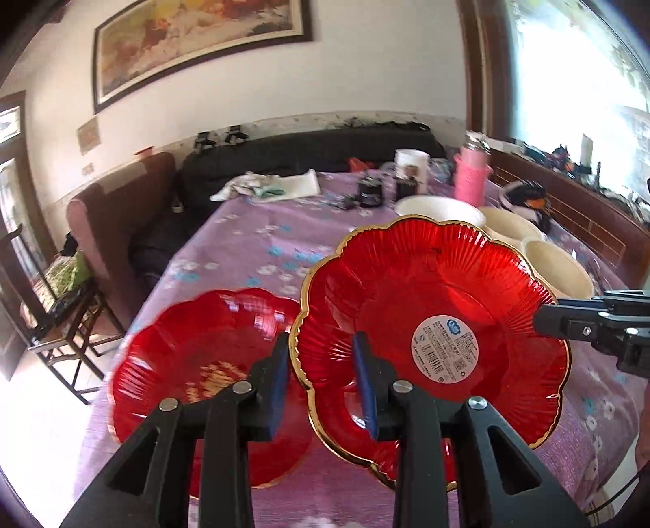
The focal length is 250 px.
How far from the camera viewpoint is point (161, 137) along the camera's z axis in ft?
4.656

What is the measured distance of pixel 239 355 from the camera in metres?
0.232

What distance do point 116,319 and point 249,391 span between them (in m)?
1.526

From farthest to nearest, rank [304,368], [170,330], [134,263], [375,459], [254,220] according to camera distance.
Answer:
[134,263]
[254,220]
[170,330]
[304,368]
[375,459]

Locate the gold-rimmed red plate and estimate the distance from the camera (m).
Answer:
(431, 337), 0.139 m

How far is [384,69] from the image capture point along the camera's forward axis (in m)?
1.327

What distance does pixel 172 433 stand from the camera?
0.164 ft

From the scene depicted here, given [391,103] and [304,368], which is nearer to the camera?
[304,368]

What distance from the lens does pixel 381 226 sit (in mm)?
159

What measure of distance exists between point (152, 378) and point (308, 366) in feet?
0.612

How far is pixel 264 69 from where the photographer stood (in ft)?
4.160

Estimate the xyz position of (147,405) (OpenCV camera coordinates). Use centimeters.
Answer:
(-16.0, 12.0, 16.1)

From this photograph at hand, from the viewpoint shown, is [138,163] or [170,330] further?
[138,163]

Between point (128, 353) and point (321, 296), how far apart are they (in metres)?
0.204

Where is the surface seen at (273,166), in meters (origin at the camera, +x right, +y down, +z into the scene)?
(-0.321, -0.676, 1.455)

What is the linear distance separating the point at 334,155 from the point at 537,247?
1.386 m

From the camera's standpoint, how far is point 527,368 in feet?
0.345

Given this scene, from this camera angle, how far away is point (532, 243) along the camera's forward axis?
0.284 meters
